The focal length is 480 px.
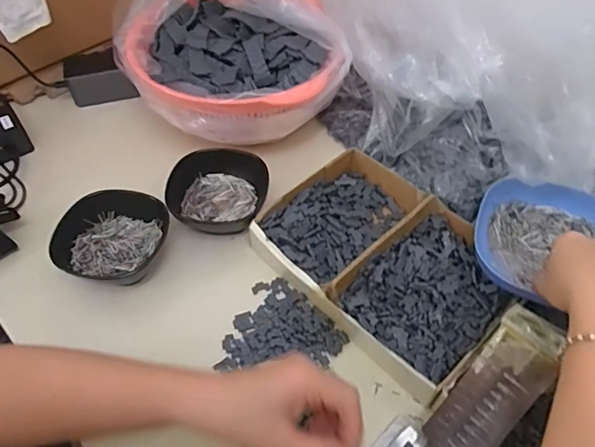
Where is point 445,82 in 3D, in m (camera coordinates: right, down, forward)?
(0.150, -0.142, 0.489)

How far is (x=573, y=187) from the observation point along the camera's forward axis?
0.476 meters

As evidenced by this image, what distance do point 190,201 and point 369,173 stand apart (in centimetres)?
20.6

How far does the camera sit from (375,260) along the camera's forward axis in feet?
1.498

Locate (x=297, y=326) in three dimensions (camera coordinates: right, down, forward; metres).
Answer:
(0.000, 0.098, 0.460)

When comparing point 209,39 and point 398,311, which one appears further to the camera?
point 209,39

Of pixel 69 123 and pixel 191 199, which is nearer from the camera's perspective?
pixel 191 199

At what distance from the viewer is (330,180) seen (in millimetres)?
552

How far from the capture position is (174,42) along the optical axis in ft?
1.970

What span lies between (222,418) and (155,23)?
1.579 ft

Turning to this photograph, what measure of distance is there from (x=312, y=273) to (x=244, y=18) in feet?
1.157

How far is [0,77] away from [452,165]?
1.972 ft

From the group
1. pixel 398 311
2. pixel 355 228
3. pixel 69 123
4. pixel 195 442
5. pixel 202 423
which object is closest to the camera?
pixel 202 423

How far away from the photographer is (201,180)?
1.829 ft

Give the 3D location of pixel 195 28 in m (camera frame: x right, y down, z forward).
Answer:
(-0.128, -0.246, 0.609)

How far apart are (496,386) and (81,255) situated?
1.306ft

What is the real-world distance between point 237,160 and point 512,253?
306 millimetres

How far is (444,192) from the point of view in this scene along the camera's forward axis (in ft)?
1.681

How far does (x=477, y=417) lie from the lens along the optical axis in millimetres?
372

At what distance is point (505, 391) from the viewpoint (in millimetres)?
368

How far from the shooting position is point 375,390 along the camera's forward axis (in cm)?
43.4

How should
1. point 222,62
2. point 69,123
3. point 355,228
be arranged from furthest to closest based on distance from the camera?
point 69,123
point 222,62
point 355,228

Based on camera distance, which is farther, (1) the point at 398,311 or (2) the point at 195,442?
(1) the point at 398,311
